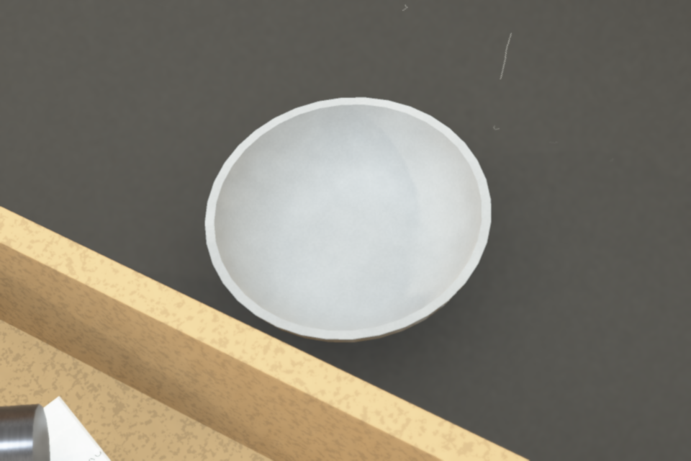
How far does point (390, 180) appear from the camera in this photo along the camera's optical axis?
0.458 meters

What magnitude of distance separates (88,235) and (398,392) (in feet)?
0.420

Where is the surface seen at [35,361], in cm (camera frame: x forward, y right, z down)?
(43.5, -10.4, 4.4)

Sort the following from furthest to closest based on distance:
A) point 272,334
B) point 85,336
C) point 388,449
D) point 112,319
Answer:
point 272,334 > point 85,336 > point 112,319 > point 388,449

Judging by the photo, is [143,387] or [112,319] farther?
[143,387]

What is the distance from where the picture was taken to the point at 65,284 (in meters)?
0.374

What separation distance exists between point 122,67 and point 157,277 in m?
0.098

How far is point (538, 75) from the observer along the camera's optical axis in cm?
48.5

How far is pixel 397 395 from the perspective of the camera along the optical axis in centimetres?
42.0

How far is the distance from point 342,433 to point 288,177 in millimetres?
130

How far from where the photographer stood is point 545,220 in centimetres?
45.1

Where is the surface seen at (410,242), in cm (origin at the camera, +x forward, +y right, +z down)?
(44.6, 2.2, 0.4)

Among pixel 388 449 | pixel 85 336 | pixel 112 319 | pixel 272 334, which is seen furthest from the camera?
pixel 272 334

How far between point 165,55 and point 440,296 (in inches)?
6.53

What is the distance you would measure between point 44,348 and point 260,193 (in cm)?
9.1

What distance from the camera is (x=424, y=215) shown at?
0.450 m

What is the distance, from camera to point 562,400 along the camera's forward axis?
16.32 inches

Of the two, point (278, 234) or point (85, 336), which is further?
point (278, 234)

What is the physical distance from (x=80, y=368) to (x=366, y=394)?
13.2cm

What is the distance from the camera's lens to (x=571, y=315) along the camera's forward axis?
430mm

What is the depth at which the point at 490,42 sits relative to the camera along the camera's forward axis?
1.624ft

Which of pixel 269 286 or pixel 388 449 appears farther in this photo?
pixel 269 286

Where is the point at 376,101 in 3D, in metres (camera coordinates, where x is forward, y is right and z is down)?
(0.451, 0.011, -0.045)
